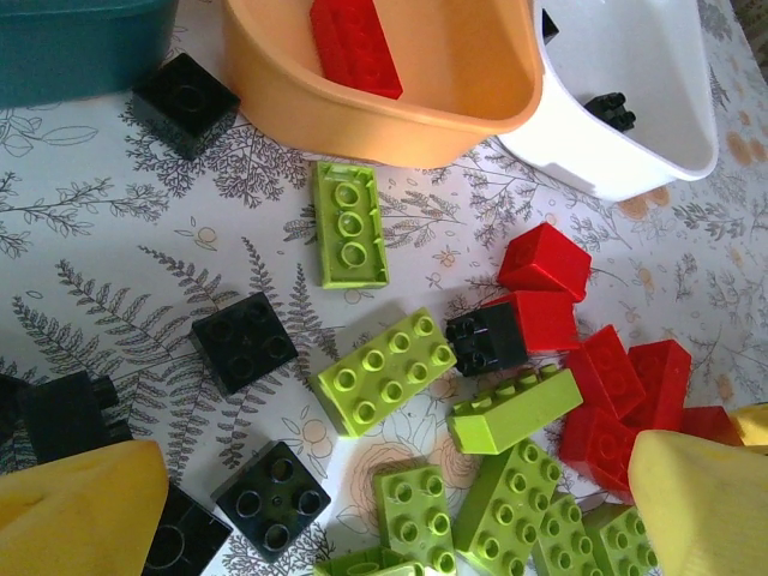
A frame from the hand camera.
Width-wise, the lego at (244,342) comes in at 3.3 cm.
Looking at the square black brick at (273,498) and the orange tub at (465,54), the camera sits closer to the square black brick.
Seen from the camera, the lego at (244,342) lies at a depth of 18.4 cm.
